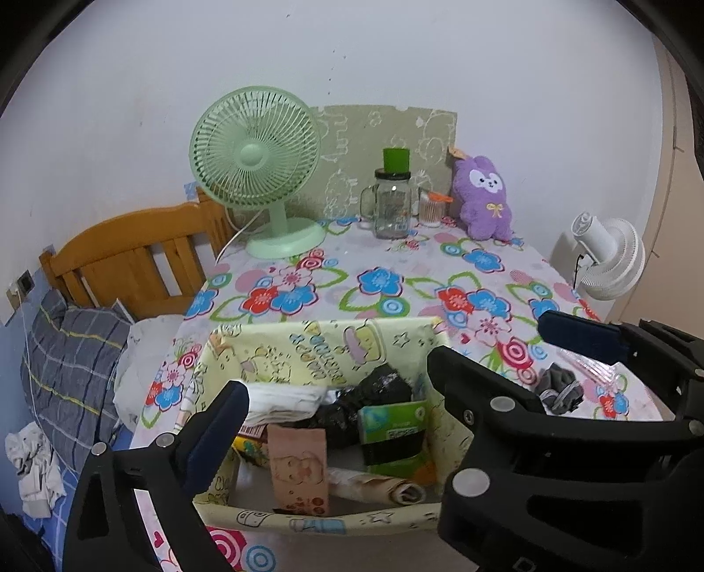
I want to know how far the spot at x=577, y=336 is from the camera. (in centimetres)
10.3

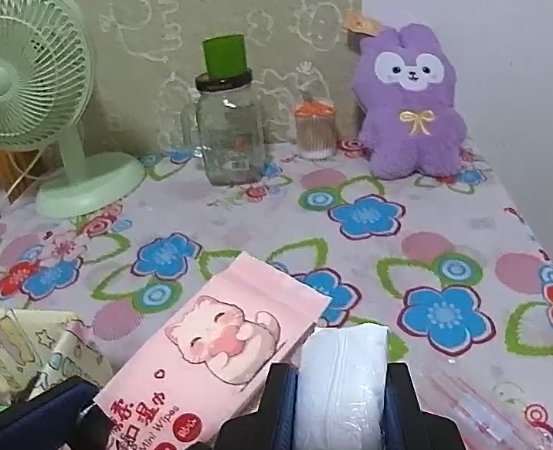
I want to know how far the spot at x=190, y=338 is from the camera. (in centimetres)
14.2

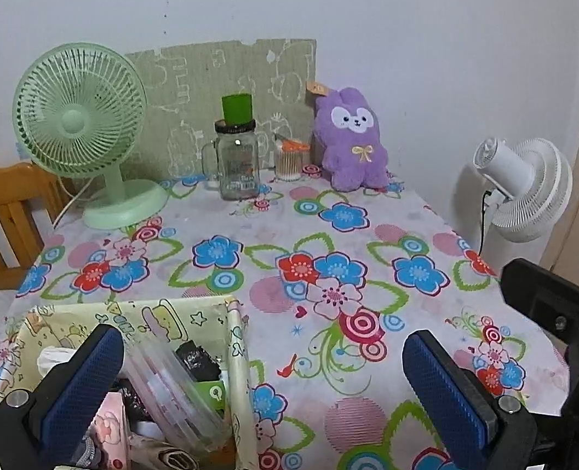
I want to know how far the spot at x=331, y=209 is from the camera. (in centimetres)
58.1

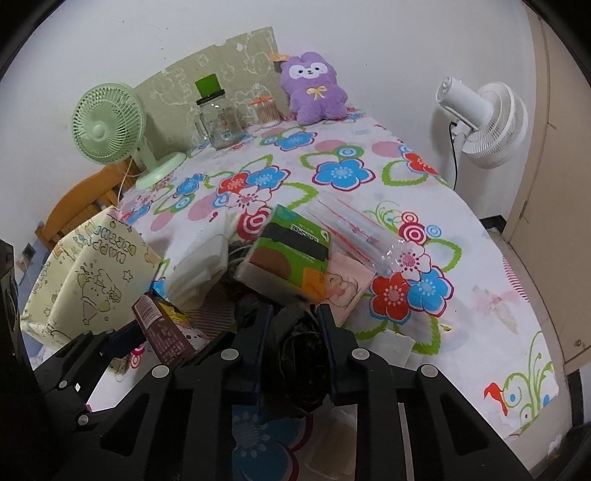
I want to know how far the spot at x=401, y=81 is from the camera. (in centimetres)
47.1

